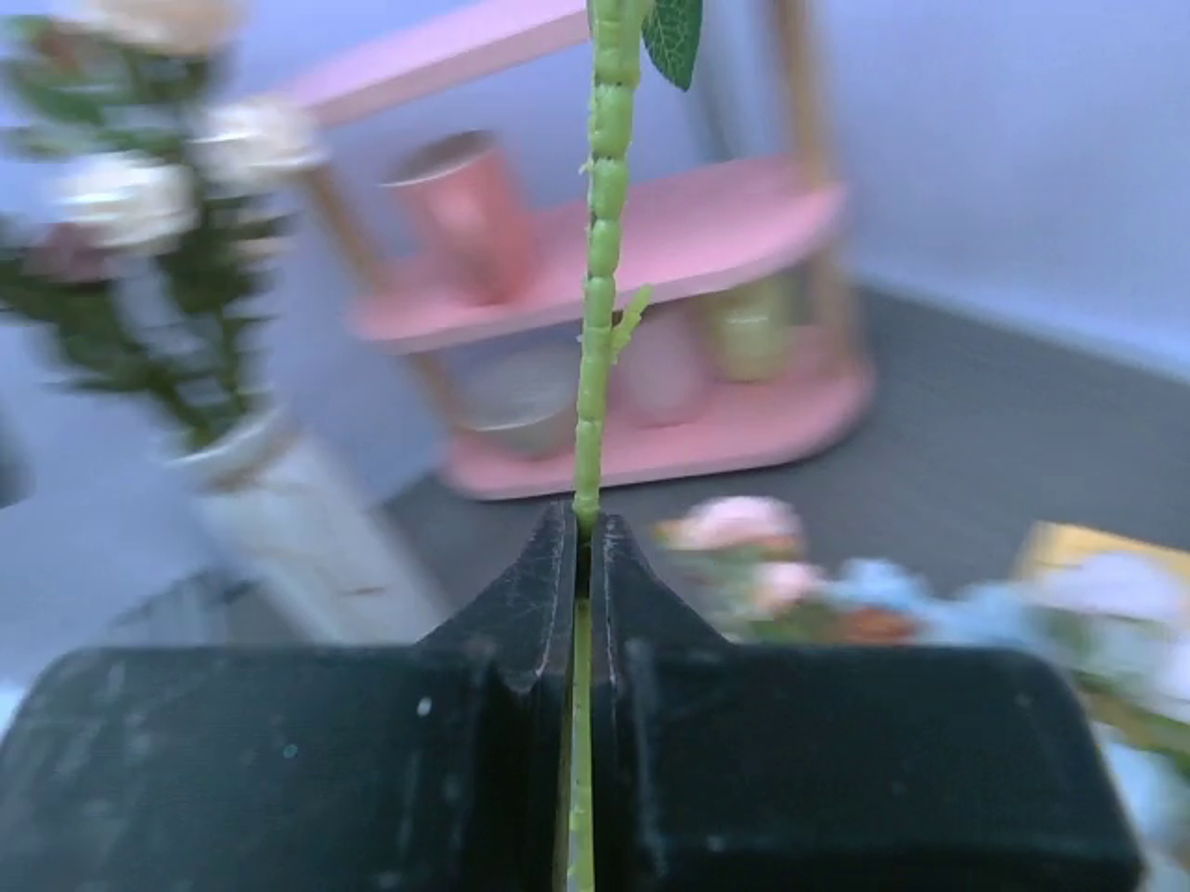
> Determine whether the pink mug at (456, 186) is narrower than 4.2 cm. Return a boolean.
false
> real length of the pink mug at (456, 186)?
11.6 cm
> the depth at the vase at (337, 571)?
46.3 cm
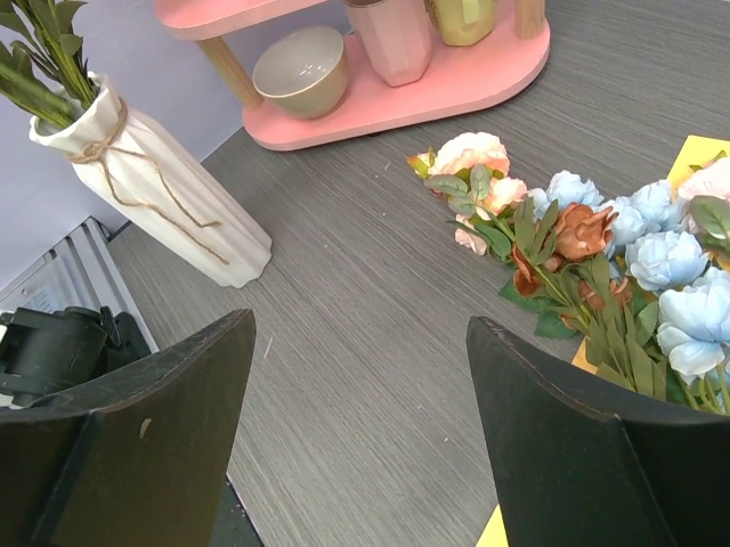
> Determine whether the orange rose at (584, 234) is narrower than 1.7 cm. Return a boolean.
false
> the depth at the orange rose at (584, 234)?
29.9 cm
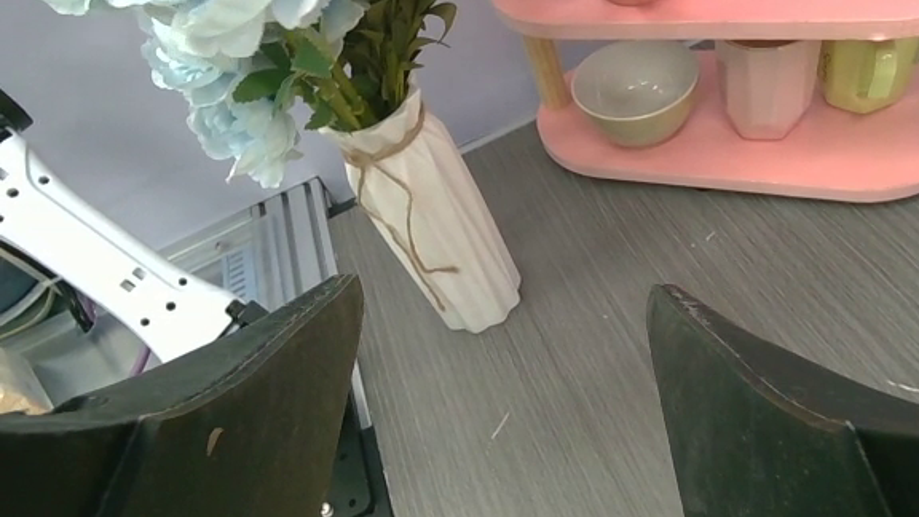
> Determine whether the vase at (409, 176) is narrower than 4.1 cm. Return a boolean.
false
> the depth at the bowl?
60.4 cm
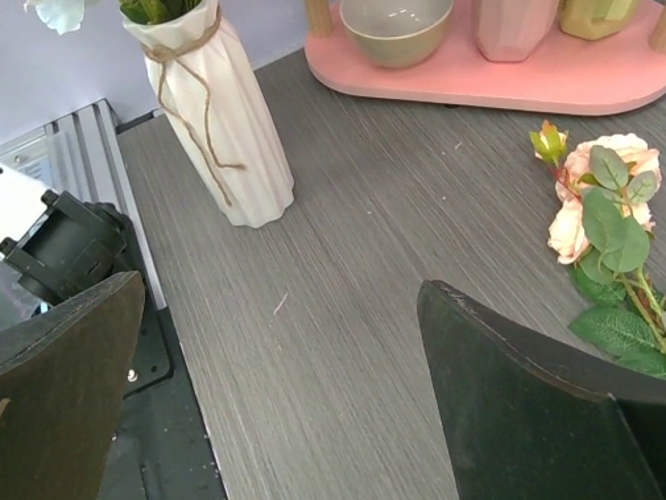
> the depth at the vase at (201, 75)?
36.3 cm
